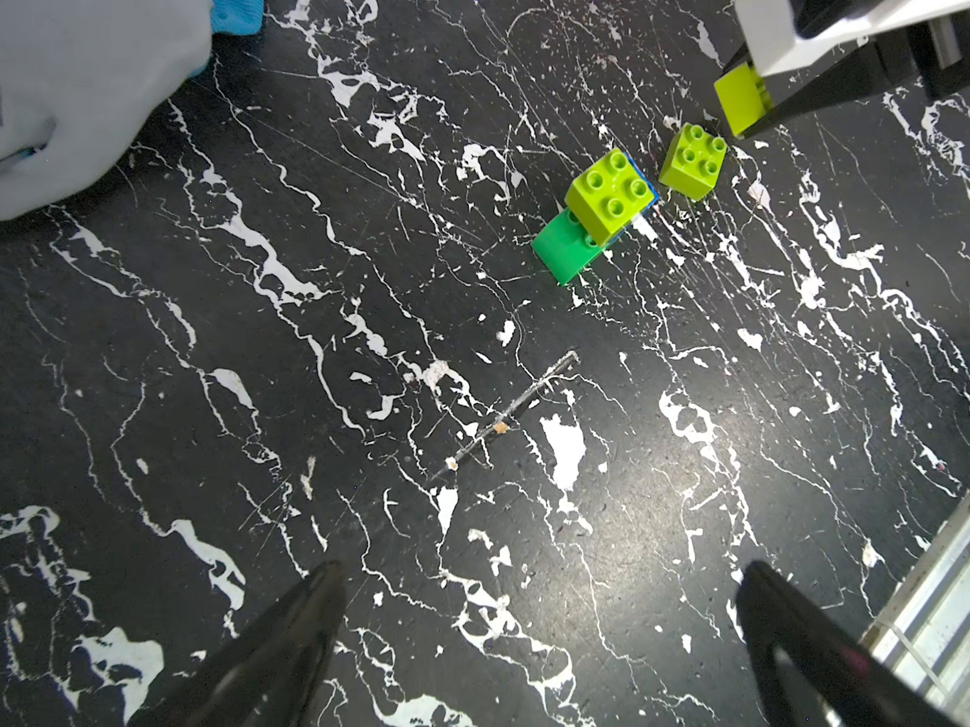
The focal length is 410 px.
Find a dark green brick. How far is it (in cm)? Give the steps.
Pixel: (562, 252)
Edges: (547, 225), (583, 269)
Size in the image = √((583 - 547)² + (269 - 225)²) = 57 px
Physical size ≈ 3.2 cm
Distance from the camera = focal length · physical size / size in the image = 410 · 3.2 / 57 = 23.0 cm
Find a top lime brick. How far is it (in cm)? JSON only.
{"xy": [613, 192], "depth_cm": 20.3}
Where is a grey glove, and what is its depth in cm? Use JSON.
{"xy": [71, 94], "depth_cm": 19.3}
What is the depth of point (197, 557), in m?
0.205
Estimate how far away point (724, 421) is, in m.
0.264
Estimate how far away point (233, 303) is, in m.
0.221
